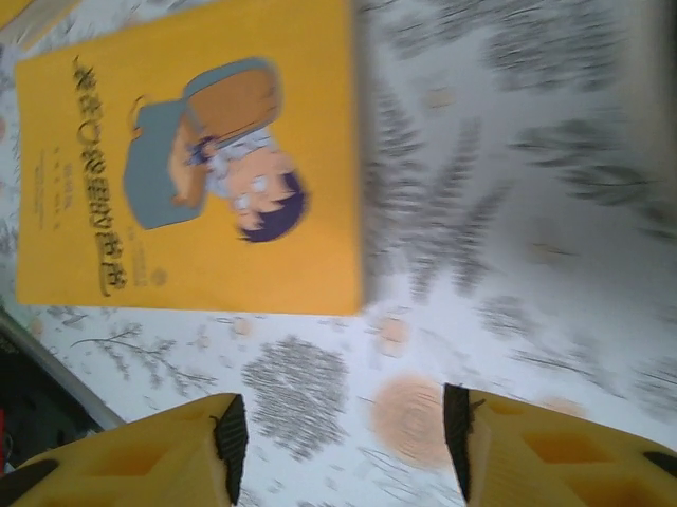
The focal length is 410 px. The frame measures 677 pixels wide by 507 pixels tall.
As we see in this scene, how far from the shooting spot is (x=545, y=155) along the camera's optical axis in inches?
6.09

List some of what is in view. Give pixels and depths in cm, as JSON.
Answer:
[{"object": "yellow cartoon book", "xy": [202, 170], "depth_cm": 19.5}]

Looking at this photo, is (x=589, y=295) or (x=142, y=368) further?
(x=142, y=368)

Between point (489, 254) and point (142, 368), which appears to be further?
point (142, 368)

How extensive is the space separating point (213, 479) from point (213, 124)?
0.160 metres

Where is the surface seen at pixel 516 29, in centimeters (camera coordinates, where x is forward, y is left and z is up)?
(15.5, -6.6, 8.5)

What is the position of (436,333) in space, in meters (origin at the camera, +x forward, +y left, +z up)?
(0.175, -0.040, -0.034)

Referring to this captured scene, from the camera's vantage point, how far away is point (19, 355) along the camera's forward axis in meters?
0.280

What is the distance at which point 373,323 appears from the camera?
0.608 ft

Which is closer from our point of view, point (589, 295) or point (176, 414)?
point (176, 414)

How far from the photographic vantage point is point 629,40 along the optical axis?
14.2cm

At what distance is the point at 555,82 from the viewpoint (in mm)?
151

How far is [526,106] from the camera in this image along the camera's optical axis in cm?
15.6

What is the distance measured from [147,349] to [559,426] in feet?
0.743

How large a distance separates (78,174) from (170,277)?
0.086 metres

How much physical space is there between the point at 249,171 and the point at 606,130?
14.2 cm

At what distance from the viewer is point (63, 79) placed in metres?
0.226

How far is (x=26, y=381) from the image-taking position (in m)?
0.269
